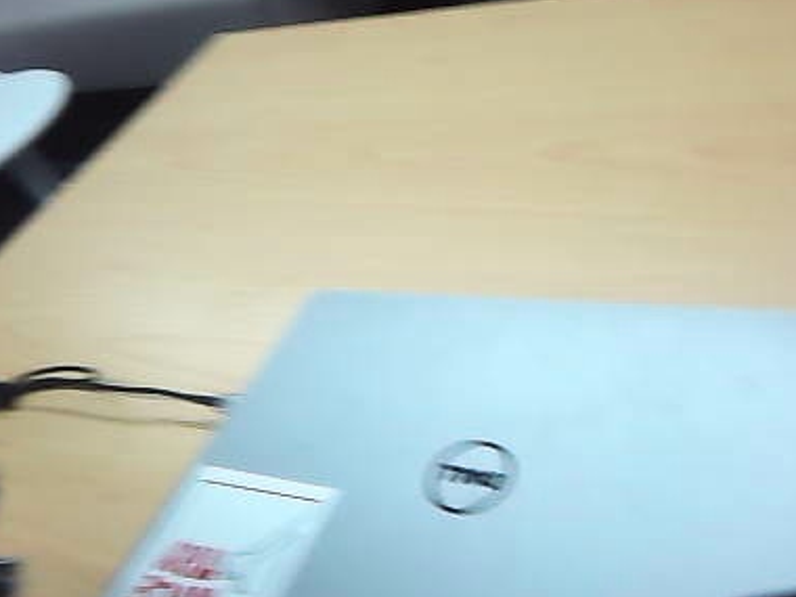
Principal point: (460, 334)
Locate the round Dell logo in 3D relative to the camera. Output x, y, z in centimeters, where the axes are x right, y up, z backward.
(0.5, -6.4, -43.5)
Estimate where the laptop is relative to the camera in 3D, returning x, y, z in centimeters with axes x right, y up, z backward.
(2.5, -7.2, -41.6)
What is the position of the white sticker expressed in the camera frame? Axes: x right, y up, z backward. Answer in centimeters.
(-11.8, -11.5, -44.2)
